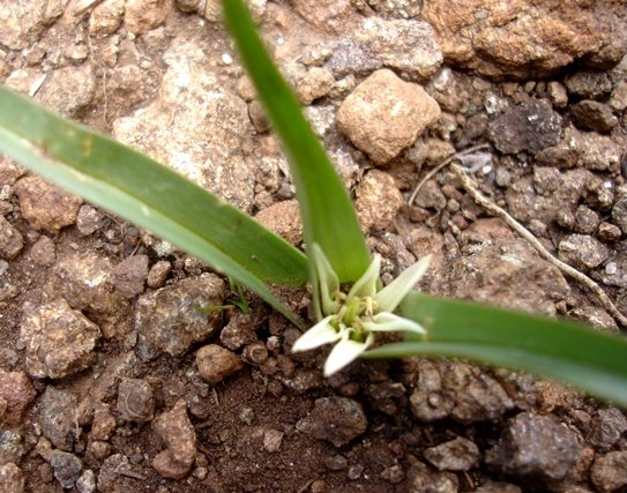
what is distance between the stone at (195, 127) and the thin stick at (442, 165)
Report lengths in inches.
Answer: 2.1
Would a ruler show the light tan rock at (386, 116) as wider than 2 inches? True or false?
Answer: False
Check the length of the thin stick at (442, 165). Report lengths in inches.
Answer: 0.8
